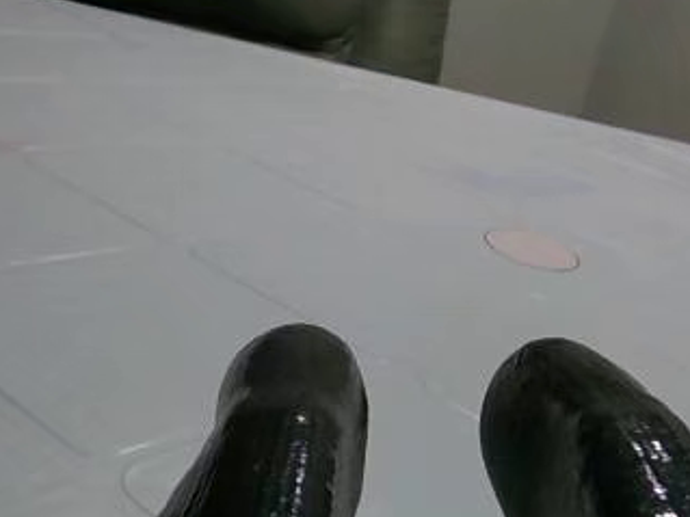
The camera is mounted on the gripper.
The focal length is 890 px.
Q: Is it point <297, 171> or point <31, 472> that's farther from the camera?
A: point <297, 171>
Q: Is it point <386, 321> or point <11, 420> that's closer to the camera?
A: point <11, 420>
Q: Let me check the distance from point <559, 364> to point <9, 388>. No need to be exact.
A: approx. 0.19 m
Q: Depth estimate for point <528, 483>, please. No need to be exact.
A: approx. 0.09 m
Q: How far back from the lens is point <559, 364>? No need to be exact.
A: approx. 0.09 m
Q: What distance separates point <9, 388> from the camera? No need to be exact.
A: approx. 0.24 m
